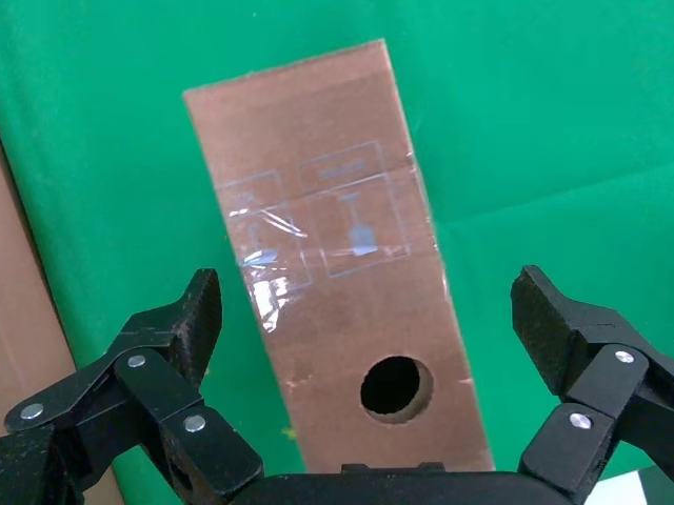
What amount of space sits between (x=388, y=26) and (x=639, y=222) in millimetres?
267

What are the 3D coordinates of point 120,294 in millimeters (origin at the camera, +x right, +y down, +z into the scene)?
(-166, 32, 351)

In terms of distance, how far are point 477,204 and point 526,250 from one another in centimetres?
6.0

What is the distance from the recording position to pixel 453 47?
34.3 centimetres

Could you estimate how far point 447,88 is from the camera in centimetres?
34.8

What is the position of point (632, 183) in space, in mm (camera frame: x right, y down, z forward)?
(247, -58, 381)

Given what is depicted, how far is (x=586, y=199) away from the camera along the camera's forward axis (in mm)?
380

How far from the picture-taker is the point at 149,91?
12.79 inches

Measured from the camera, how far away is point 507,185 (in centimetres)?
36.9

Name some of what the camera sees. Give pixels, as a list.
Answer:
- cardboard box (338, 254)

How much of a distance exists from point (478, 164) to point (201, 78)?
21.8 cm

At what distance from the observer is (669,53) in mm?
365

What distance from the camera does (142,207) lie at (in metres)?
0.340

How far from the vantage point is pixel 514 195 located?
0.371 metres

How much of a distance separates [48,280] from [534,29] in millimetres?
415
